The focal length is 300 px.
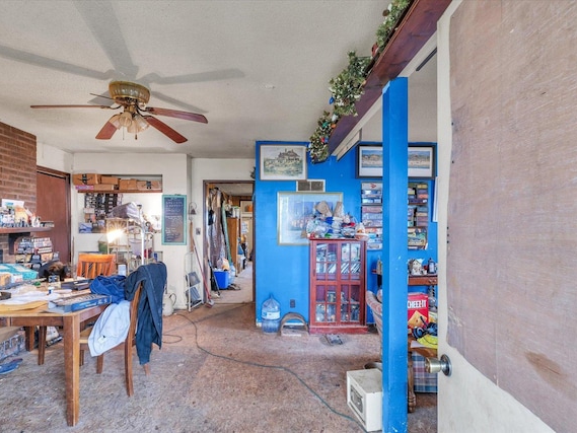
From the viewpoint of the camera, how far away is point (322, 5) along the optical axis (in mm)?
1586

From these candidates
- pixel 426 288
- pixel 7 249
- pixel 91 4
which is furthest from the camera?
pixel 426 288

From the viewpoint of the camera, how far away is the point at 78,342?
6.97 ft

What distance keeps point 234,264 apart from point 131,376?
17.8 ft

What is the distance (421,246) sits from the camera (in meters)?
4.29

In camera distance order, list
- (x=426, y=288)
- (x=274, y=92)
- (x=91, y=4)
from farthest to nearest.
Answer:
1. (x=426, y=288)
2. (x=274, y=92)
3. (x=91, y=4)

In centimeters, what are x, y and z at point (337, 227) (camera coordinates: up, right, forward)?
(-15, 64, 392)

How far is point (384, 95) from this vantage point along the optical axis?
190 centimetres

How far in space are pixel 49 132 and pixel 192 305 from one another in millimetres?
3123

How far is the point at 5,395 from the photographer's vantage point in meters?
2.44

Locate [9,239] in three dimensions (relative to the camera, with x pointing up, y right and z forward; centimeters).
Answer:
(-27, -328, 353)

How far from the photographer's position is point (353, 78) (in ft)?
6.11

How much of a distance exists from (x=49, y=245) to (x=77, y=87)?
278 cm

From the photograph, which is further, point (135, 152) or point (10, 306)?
point (135, 152)

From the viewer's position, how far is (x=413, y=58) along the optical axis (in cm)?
157

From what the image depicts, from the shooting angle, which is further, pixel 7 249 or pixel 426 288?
pixel 426 288

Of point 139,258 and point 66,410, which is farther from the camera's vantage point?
point 139,258

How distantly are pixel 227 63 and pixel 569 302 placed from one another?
2.23 m

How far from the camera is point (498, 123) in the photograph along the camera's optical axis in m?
0.76

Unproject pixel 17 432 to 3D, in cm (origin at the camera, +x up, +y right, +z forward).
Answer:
(-145, -182, 202)

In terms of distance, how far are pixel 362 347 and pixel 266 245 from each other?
1.76 m

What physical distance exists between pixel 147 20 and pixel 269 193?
2.67m

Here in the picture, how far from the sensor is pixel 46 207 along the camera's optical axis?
4.38m
